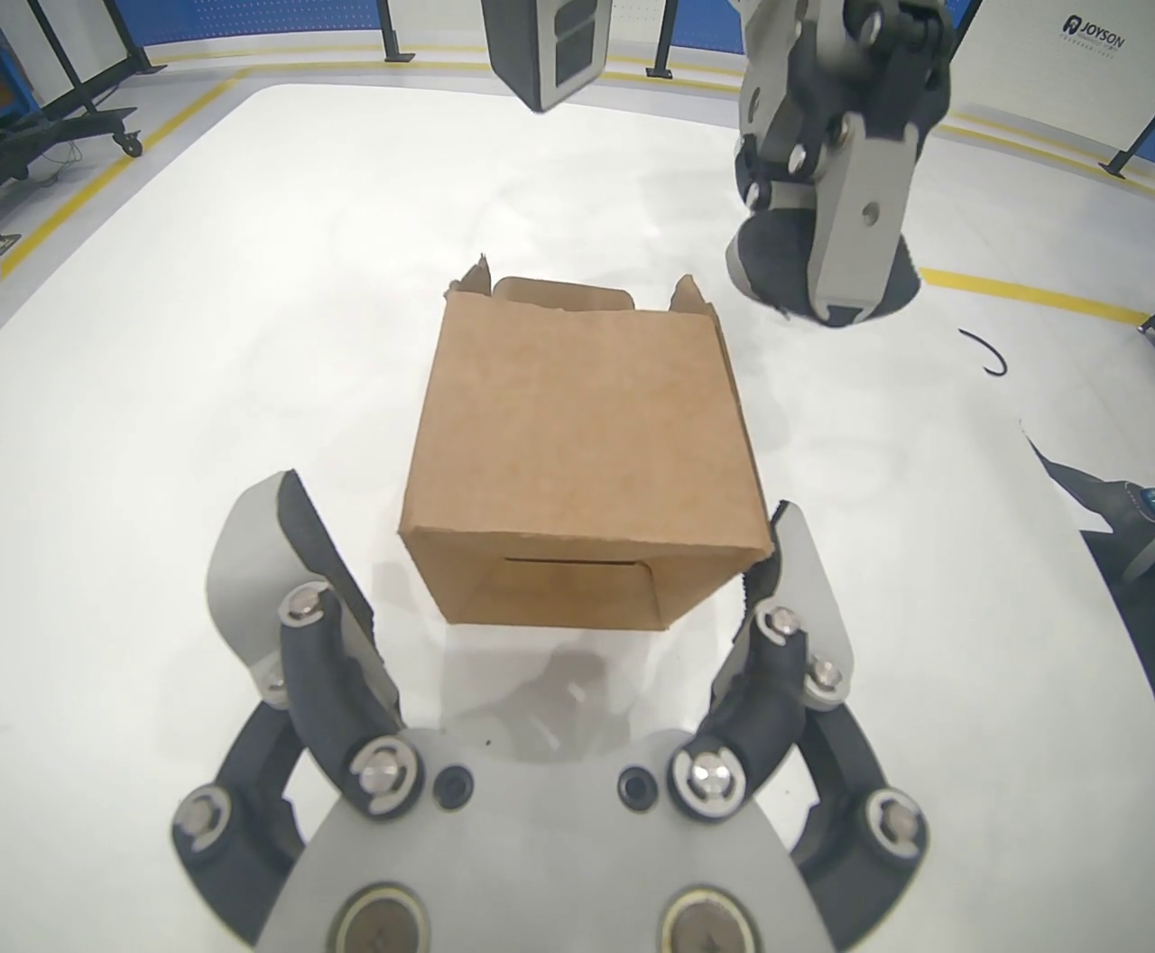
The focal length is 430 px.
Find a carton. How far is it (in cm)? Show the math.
Pixel: (577, 451)
Endpoints: (415, 441), (752, 453)
Size in pixels = √((752 − 415)² + (453 − 441)²) = 337 px
Physical size ≈ 7.7 cm
Distance from the camera = focal length × physical size ÷ size in pixels = 430 × 7.7 ÷ 337 = 9.8 cm
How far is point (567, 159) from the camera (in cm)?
35.4
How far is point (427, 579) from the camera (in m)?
0.115
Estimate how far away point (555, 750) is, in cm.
13.8
